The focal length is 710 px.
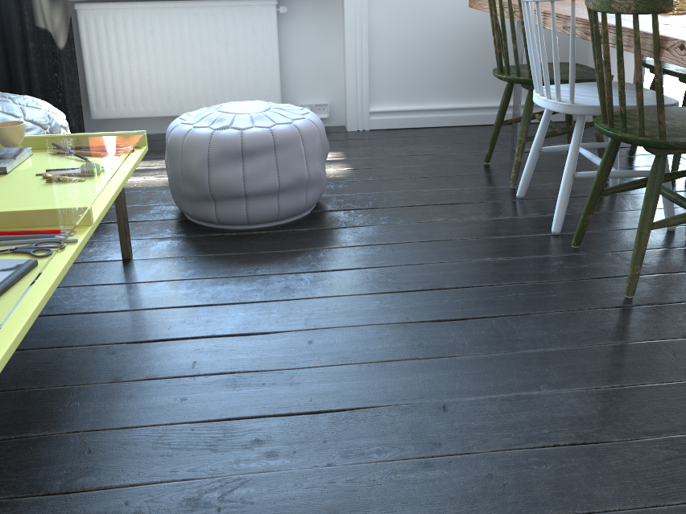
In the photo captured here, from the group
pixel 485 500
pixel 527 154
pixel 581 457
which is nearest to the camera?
pixel 485 500

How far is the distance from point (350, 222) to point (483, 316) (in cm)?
79

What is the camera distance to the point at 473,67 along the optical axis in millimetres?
3736

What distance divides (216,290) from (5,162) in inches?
312

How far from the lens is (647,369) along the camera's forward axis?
1.65 metres

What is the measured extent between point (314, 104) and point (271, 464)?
273 centimetres

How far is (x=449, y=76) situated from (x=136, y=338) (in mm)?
2486

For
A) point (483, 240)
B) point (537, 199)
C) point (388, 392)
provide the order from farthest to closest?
point (537, 199), point (483, 240), point (388, 392)

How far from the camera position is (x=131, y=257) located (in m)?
2.31

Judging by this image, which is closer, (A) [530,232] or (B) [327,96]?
(A) [530,232]

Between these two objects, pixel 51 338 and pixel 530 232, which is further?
pixel 530 232

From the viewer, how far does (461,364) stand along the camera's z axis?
1693 millimetres

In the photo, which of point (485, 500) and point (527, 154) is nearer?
point (485, 500)

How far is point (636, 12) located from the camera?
66.3 inches

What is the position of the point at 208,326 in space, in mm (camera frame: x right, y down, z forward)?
(-352, 178, 1897)

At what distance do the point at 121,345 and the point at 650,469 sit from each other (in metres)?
1.23

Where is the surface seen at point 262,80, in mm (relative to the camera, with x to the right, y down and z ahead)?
(-425, -932, 3695)

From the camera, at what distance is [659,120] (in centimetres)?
179

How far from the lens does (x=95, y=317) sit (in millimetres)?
1962

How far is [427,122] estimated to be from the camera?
3.82m

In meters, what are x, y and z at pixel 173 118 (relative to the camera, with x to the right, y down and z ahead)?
(-0.92, -0.75, 3.83)

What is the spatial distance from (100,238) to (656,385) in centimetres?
180

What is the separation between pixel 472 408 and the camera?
1537mm
